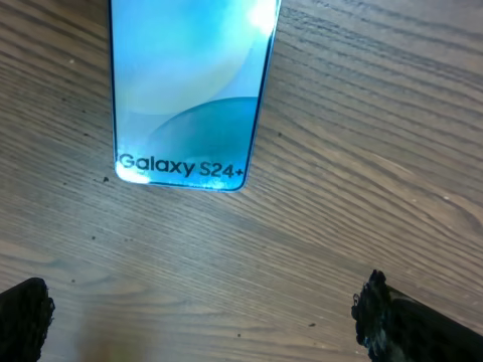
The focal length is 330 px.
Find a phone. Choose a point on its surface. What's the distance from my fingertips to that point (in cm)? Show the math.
Where the fingertips would meet: at (206, 297), depth ≈ 9.5 cm
Phone: at (192, 44), depth ≈ 14.9 cm
Forward = object depth − fingertip depth = 14.9 − 9.5 = 5.4 cm
Right of the fingertips ≈ -0.7 cm
Down from the fingertips ≈ -9.6 cm
Distance = √(forward² + right² + down²) = √(5.4² + (-0.7)² + (-9.6)²) = 11.0 cm
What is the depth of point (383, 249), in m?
0.23
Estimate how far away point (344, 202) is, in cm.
20.5
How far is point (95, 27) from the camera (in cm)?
15.4
